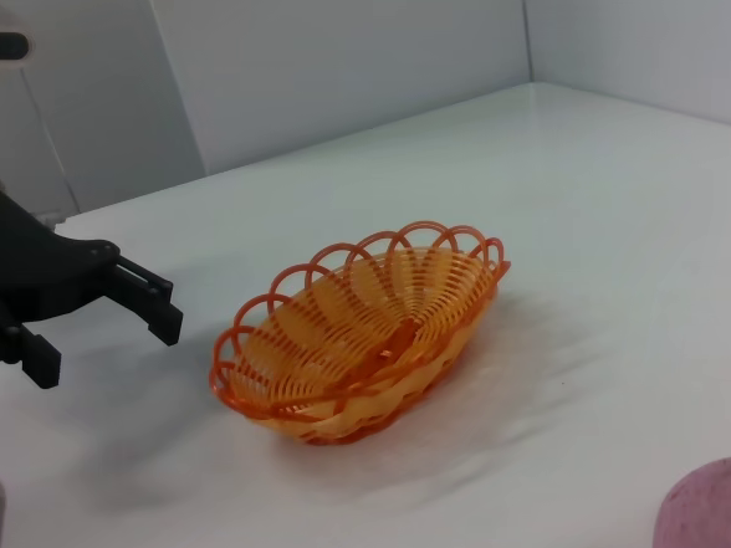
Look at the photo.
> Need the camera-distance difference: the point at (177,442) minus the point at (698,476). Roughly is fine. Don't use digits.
five inches
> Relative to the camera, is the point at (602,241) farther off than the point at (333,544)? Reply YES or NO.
YES
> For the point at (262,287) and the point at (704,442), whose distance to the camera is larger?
the point at (262,287)
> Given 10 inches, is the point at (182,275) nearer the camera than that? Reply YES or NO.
NO
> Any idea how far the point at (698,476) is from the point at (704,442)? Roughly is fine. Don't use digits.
three inches
